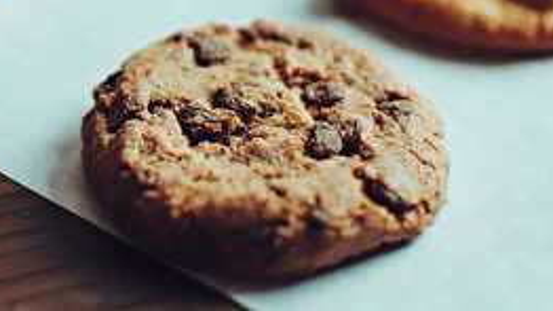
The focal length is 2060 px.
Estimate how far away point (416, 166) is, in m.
0.39
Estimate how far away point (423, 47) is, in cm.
43.7
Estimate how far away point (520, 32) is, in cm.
43.0
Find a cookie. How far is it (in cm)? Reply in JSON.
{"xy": [264, 153], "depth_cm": 38.6}
